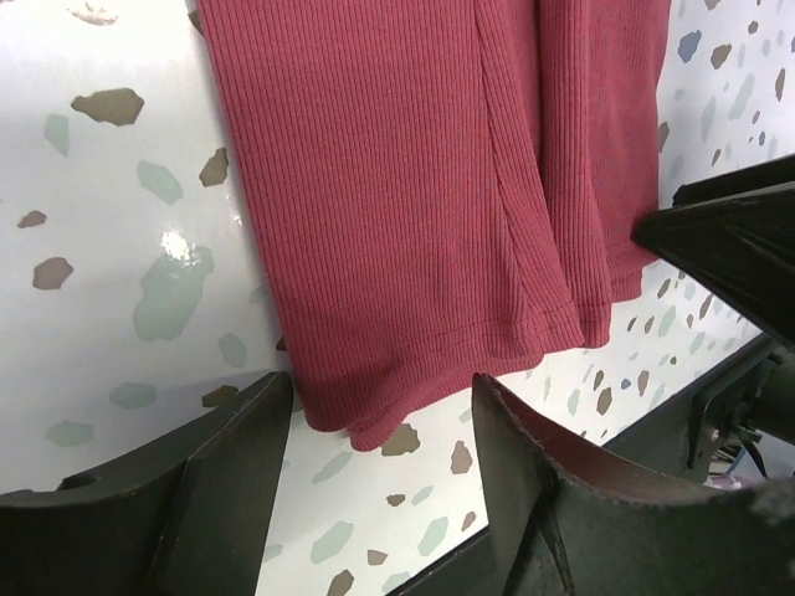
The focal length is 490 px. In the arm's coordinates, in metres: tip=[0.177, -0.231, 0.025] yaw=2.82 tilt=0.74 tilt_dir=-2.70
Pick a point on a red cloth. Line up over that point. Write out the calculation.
Red cloth: at (385, 118)
Going straight down, the gripper lands at: (361, 367)
Offset right in the picture ≈ 0.009 m
Offset up in the picture ≈ 0.076 m
Picture right, in the arm's axes = (cos(yaw), sin(yaw)) = (cos(2.82), sin(2.82)) = (-0.949, 0.316)
Picture up, in the arm's axes = (-sin(yaw), cos(yaw)) = (-0.316, -0.949)
Move = offset right * picture right + offset up * picture up = 0.009 * (-0.949, 0.316) + 0.076 * (-0.316, -0.949) = (-0.033, -0.069) m
Goal = tip + move = (0.177, -0.231) + (-0.033, -0.069) = (0.144, -0.300) m
Length of the move = sqrt((-0.033)^2 + (-0.069)^2) = 0.076 m
Lined up to begin with (within 0.02 m)? 0.076 >= 0.02, so no
